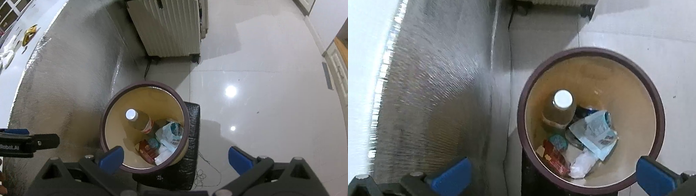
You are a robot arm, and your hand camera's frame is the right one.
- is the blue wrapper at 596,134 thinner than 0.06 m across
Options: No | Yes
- No
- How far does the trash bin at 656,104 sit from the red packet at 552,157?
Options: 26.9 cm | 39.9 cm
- 26.9 cm
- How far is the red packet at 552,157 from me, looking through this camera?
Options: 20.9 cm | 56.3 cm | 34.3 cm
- 56.3 cm
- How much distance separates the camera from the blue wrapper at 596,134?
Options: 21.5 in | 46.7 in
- 21.5 in
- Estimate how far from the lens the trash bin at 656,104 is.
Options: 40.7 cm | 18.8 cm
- 40.7 cm
